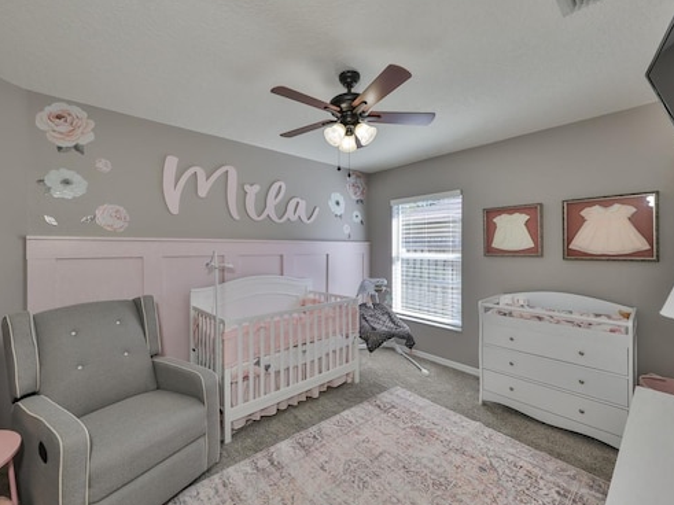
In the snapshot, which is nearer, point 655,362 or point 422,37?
point 422,37

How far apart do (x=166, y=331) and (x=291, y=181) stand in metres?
1.81

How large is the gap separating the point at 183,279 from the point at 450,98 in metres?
2.52

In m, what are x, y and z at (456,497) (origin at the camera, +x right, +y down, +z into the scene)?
(0.63, 1.25, 1.59)

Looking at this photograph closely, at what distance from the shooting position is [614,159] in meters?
2.14

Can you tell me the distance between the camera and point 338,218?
153 inches

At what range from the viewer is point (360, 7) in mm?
1277

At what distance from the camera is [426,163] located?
11.4 feet

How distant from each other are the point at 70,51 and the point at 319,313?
2203 millimetres

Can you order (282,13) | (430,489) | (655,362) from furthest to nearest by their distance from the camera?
(655,362), (430,489), (282,13)

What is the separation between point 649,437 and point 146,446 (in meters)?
1.95

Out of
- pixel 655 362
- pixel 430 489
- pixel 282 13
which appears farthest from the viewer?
pixel 655 362

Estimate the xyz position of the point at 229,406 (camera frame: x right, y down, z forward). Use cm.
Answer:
(-68, 101, 218)

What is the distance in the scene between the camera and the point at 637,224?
2.05 meters

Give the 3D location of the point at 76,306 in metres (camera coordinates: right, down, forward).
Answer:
(-1.48, 0.31, 1.98)

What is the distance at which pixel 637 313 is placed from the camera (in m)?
2.08

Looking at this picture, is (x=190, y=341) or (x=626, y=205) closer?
(x=626, y=205)

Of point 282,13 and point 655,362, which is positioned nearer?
point 282,13

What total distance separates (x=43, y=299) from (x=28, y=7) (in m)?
1.69

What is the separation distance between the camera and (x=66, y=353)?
1825 millimetres

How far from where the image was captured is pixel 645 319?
2.05m

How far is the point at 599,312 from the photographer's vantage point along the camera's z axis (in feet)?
7.27

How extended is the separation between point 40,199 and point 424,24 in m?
2.61
